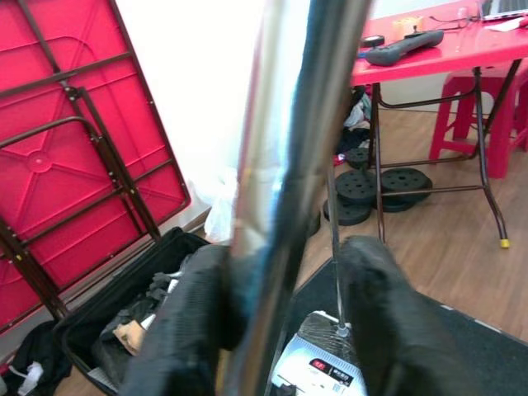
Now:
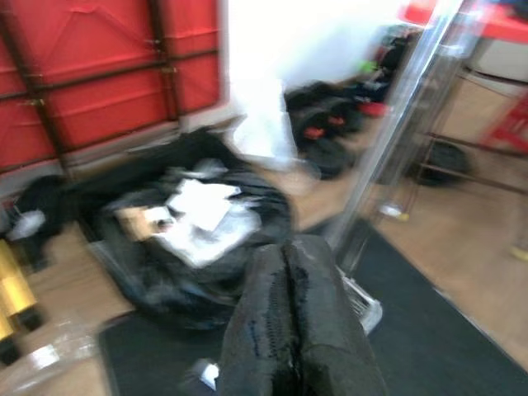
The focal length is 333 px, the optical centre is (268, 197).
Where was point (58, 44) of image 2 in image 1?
[26, 204]
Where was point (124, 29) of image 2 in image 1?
[81, 173]
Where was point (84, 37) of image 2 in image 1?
[47, 191]
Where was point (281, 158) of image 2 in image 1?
hidden
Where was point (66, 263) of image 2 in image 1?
out of view
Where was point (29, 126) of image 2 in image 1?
[11, 283]
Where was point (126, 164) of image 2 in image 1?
[107, 287]
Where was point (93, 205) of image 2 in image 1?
[84, 336]
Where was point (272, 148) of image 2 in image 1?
hidden
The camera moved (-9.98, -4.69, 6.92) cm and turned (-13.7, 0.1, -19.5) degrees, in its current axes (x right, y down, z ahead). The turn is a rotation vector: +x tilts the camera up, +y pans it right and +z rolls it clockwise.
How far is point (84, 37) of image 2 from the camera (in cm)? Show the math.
In image 1: (47, 191)
Lens distortion: small
With the camera's turn undone = (47, 191) rotated by (13.7, -0.1, 19.5) degrees = (62, 31)
Parallax in x = 62 - 84 = -22 px
Pixels from centre = 62 - 268 = -206 px
Depth = (focal length · move right - pixels from centre · move ahead) / parallax = (333 · (-9.98) - (-206) · 6.92) / (-22) = (-3323.34 - (-1425.52)) / (-22) = -1897.82 / (-22) = 86.3 cm
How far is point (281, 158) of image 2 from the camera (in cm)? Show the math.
In image 1: hidden, so can't triangulate
Depth ≈ 130.0 cm
